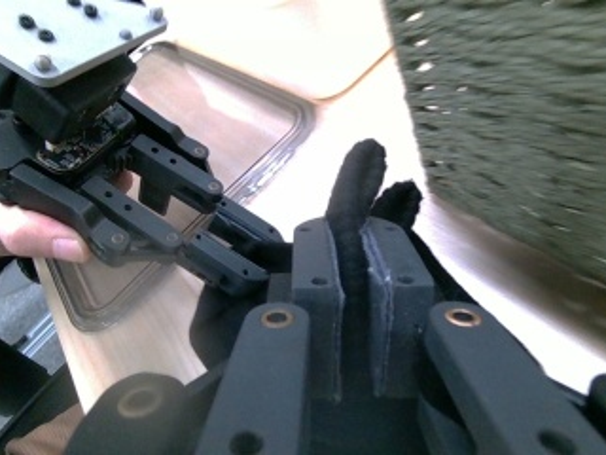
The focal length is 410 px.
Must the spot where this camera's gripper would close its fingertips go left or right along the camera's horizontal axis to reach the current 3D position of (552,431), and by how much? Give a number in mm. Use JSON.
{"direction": "right", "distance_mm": 18}

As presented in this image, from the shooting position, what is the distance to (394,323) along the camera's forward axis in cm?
7.6

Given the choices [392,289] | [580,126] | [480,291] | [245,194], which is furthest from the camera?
[245,194]

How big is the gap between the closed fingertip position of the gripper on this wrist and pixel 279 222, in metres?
0.12

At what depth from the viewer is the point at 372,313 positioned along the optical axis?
3.40 inches

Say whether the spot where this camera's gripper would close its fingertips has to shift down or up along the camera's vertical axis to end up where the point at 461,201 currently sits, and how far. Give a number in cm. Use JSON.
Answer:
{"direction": "up", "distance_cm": 2.0}

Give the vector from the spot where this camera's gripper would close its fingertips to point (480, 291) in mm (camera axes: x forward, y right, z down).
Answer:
(55, 62, 18)

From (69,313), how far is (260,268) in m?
0.14

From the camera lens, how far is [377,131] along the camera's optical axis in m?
0.24

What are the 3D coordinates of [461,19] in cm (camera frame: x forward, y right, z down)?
(11.4, 4.4, -5.8)

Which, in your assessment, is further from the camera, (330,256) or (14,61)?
(14,61)

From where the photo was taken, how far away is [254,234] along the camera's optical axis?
20.4cm

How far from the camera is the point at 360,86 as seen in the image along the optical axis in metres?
0.27

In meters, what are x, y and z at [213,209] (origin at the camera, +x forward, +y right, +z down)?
(0.211, -0.046, -0.009)

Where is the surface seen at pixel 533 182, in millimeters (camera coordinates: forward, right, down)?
(140, 80, -15)

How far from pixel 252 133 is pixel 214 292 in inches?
5.22

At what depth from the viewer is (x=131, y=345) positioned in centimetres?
22.5

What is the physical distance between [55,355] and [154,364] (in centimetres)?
126.4

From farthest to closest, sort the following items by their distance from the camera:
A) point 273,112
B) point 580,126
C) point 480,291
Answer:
1. point 273,112
2. point 480,291
3. point 580,126

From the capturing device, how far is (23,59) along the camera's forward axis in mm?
140

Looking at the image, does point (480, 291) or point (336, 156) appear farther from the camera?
point (336, 156)

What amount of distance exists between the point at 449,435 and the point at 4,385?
1.797ft

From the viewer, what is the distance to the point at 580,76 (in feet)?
0.33

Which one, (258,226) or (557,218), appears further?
(258,226)

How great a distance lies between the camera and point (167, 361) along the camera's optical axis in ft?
0.69

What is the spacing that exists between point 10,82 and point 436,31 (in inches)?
6.09

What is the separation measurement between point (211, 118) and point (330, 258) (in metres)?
0.26
